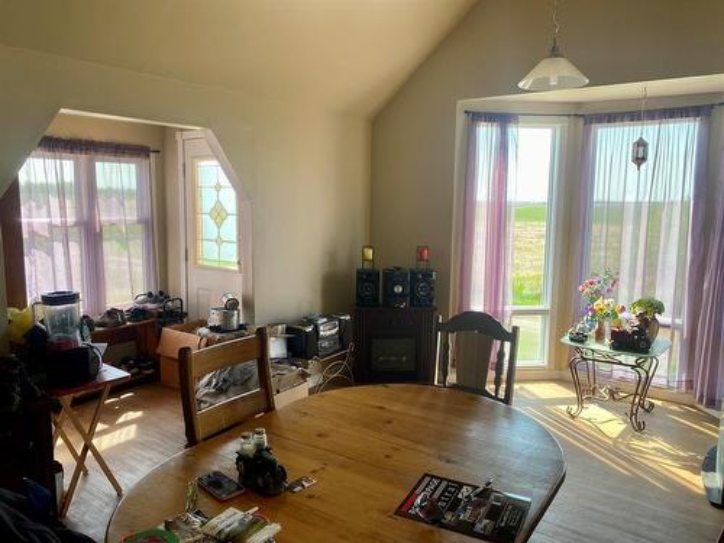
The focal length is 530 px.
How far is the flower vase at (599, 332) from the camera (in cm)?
401.2
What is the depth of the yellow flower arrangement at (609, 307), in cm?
396.5
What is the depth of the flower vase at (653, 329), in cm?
384.2
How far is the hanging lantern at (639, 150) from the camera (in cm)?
400.8
